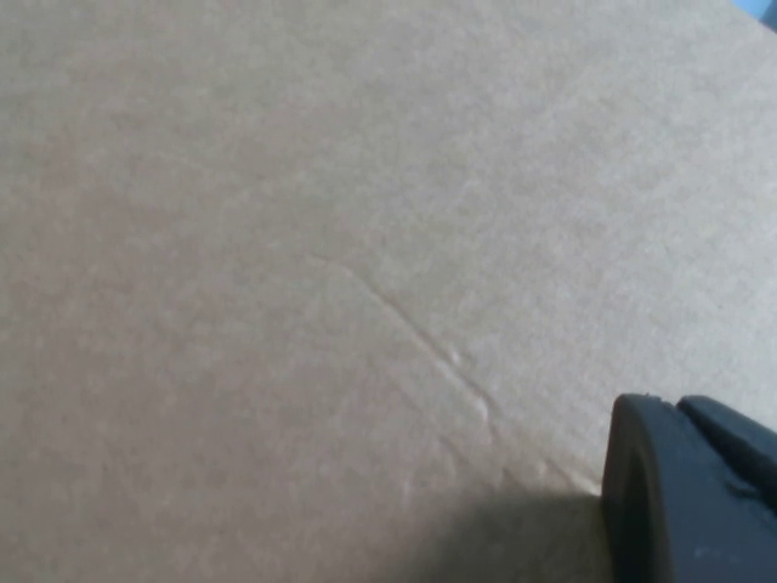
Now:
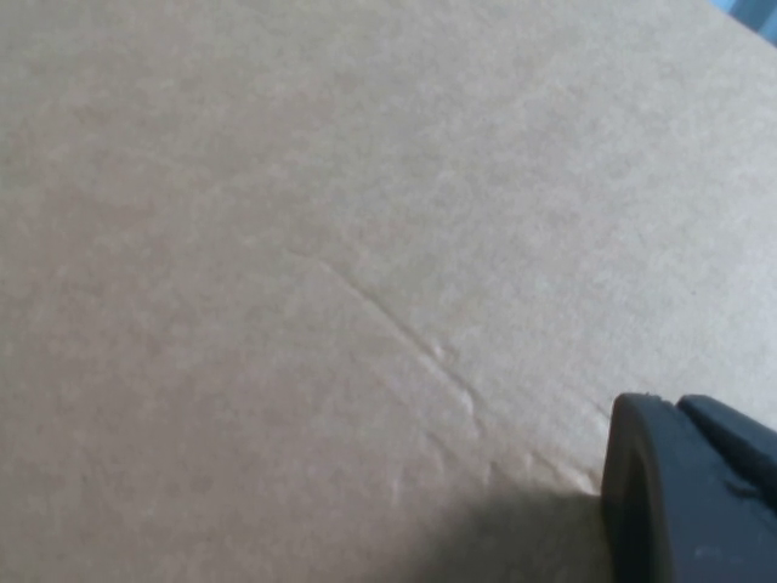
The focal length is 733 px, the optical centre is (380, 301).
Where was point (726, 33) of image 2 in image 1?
[765, 46]
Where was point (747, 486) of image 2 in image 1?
on the gripper
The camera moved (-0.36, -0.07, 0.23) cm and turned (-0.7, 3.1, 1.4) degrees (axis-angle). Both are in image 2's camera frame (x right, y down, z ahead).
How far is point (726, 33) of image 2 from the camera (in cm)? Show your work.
Same point in image 1: (765, 46)
Lens distortion: small
With the camera's turn undone = (765, 46) rotated by (0.7, -3.1, -1.4) degrees = (711, 34)
Shift in x = 711 - 726 = -15 px
Pixels from centre = 711 - 380 = 331 px
Depth = (focal length * move right - pixels from centre * move ahead) / shift = (733 * (-0.36) - 331 * 0.23) / (-15) = (-263.88 - 76.13) / (-15) = -340.01 / (-15) = 22.7 cm
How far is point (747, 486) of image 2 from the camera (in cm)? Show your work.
Same point in image 1: it moves with the camera, so can't triangulate
Depth by eye ≈ 8.8 cm
